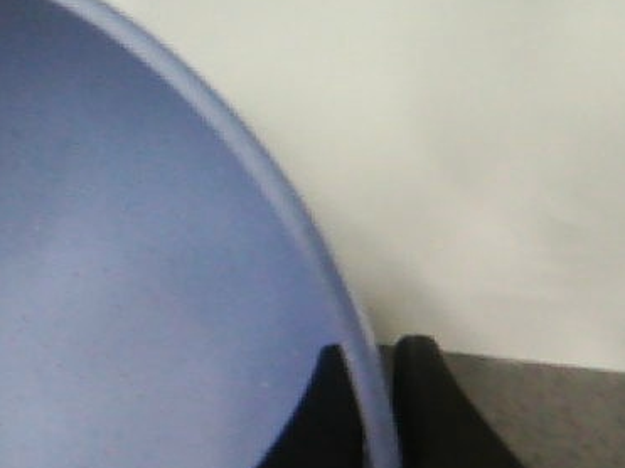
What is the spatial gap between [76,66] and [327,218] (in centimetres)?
28.5

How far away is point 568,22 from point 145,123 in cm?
22.2

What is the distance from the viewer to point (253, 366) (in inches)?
5.80

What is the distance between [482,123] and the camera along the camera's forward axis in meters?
0.350

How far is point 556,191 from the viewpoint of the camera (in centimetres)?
36.6

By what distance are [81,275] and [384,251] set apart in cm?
27.4

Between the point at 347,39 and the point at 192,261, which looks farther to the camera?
the point at 347,39

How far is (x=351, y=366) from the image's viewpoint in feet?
0.345

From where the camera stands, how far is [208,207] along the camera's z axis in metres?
0.145

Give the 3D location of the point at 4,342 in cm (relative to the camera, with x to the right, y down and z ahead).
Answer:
(-5.7, 2.0, 16.2)

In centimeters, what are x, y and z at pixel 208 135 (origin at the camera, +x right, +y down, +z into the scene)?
(-1.7, -1.7, 14.0)

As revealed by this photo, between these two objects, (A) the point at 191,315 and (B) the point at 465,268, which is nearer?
(A) the point at 191,315

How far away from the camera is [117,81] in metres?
0.131

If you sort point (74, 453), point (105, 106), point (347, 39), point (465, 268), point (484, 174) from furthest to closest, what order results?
point (465, 268)
point (484, 174)
point (347, 39)
point (74, 453)
point (105, 106)

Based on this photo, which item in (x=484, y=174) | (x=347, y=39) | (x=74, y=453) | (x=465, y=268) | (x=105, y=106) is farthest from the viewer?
(x=465, y=268)

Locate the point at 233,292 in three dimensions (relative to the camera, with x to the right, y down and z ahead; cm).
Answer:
(-1.4, 1.0, 14.8)

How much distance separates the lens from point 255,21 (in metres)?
0.340

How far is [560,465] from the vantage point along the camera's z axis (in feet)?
1.264

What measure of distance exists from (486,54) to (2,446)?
236mm

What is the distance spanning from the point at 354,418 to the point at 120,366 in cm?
7.5

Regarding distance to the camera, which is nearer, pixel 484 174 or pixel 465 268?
pixel 484 174

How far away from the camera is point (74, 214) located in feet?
0.496

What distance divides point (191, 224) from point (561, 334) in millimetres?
325
